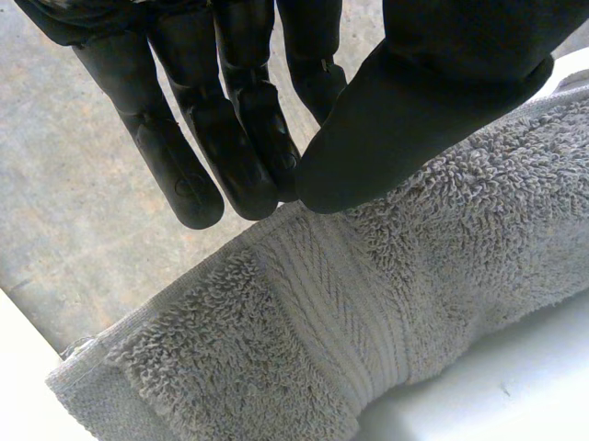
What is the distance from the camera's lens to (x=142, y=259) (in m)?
0.62

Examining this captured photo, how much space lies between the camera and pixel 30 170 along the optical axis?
551mm

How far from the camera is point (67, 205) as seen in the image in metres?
0.57

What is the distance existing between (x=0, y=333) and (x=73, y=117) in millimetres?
333

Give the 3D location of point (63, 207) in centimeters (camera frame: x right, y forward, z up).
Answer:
(-37.0, 57.3, 2.6)

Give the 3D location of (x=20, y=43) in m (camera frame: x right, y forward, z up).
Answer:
(-0.400, 0.522, 0.263)

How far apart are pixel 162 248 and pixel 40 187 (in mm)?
206

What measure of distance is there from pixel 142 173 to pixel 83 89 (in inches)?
5.95

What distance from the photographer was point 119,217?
601 millimetres

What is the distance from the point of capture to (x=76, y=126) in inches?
22.06

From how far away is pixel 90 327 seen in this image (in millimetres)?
614

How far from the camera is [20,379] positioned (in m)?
0.48

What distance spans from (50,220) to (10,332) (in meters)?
0.17

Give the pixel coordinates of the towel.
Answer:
(368, 304)

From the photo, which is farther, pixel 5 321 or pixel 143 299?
pixel 143 299

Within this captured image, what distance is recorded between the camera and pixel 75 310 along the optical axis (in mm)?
603
